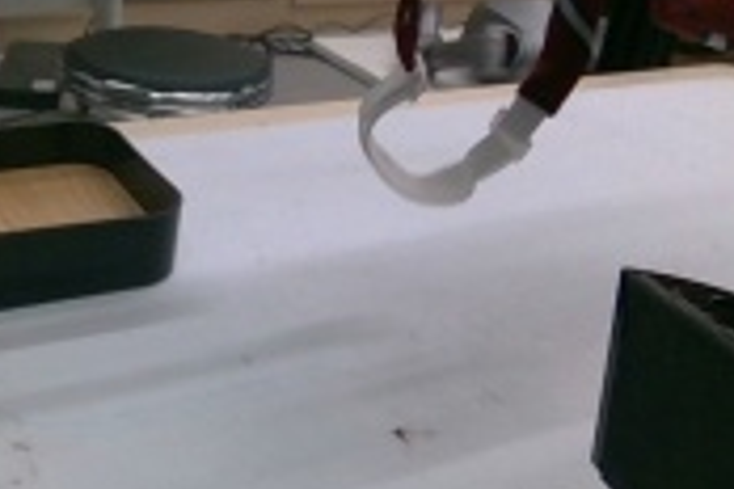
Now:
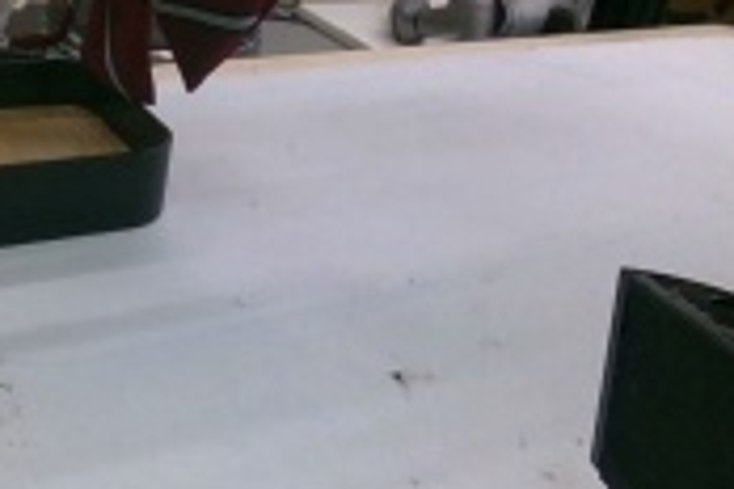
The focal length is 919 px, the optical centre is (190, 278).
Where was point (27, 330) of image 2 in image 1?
[44, 391]
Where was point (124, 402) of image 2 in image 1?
[136, 461]
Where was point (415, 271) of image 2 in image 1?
[418, 326]
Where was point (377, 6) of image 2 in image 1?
[389, 39]
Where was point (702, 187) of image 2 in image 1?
[702, 235]
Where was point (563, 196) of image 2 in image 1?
[564, 246]
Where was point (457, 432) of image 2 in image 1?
[457, 487]
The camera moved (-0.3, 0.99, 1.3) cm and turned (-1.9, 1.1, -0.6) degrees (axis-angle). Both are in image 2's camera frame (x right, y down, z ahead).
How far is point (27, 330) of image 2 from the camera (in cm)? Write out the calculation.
Same point in image 1: (44, 391)
Lens distortion: small
Without the rotation = (44, 391) rotated by (1.9, -1.1, 0.6) degrees = (25, 359)
Disparity in y = 359 - 330 = 29 px
Pixels from centre = 359 - 278 = 81 px
Depth = (focal length × move down - pixels from centre × move ahead) / disparity = (919 × 0.99 - 81 × 1.3) / 29 = (909.81 - 105.3) / 29 = 804.51 / 29 = 27.7 cm
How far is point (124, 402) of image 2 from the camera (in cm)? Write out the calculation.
Same point in image 1: (136, 461)
Lens distortion: small
Without the rotation = (136, 461) rotated by (1.9, -1.1, 0.6) degrees = (117, 429)
Disparity in y = 429 - 402 = 27 px
Pixels from centre = 429 - 278 = 151 px
Depth = (focal length × move down - pixels from centre × move ahead) / disparity = (919 × 0.99 - 151 × 1.3) / 27 = (909.81 - 196.3) / 27 = 713.51 / 27 = 26.4 cm
